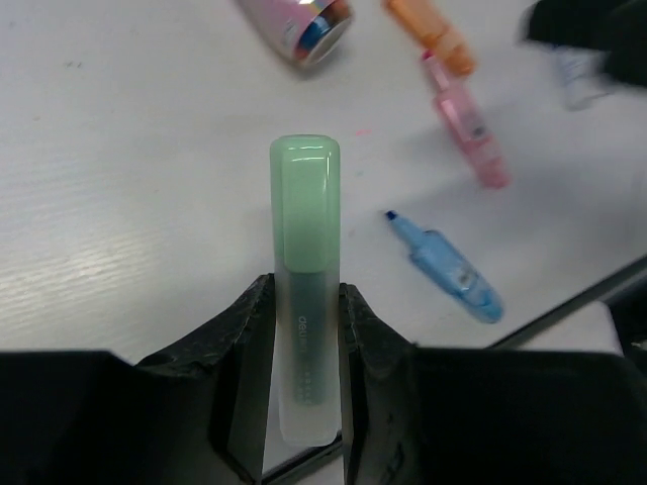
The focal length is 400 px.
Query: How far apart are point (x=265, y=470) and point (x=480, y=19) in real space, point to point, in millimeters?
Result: 362 millimeters
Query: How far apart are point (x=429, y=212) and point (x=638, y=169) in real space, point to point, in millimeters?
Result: 259 millimeters
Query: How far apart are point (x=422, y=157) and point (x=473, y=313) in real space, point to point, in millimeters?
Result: 117 millimeters
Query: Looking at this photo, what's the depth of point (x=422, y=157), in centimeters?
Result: 28.1 centimeters
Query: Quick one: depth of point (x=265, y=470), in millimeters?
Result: 219 millimeters
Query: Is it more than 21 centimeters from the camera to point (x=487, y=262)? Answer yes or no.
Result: yes
